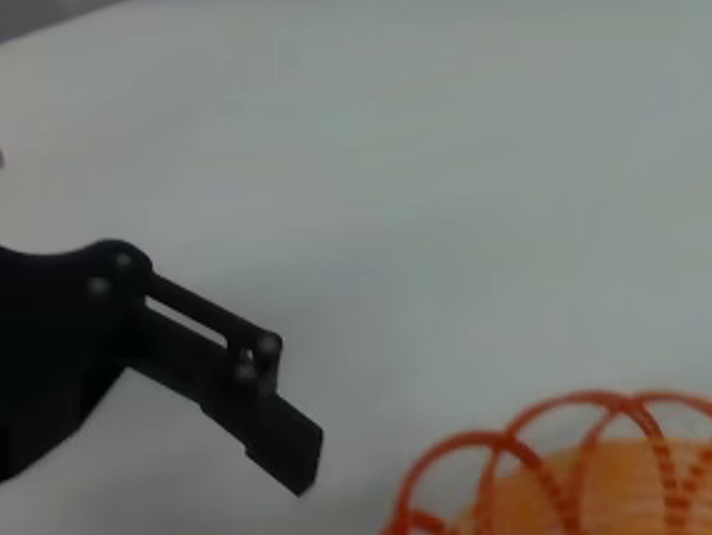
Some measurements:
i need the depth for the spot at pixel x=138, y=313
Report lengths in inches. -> Around 14.5 in.
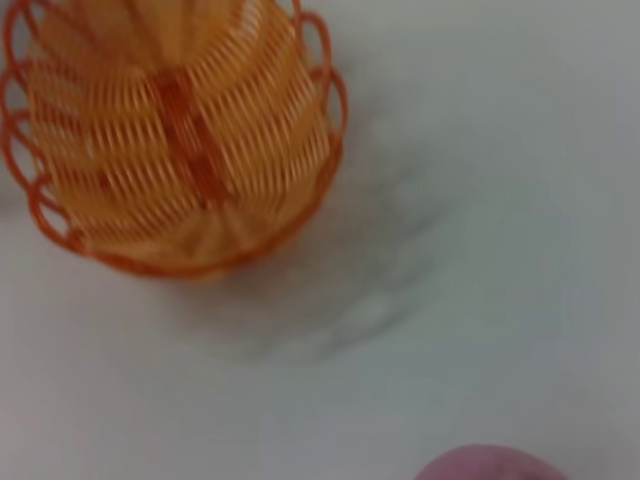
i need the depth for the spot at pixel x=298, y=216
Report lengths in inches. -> Around 9.6 in.
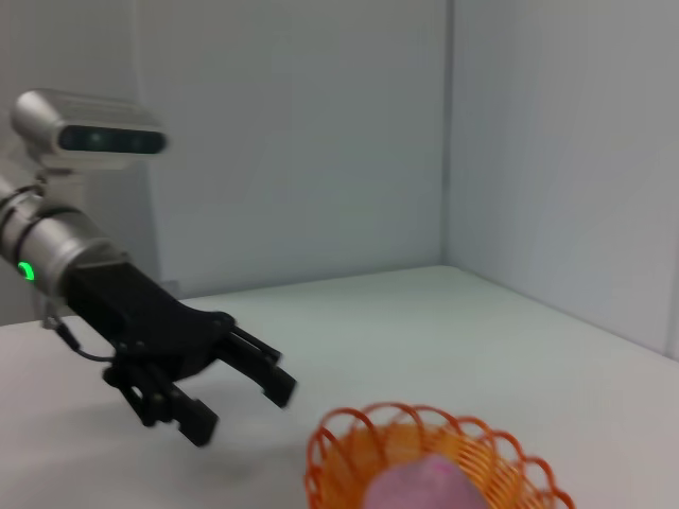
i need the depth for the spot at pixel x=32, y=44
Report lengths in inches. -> Around 28.3 in.
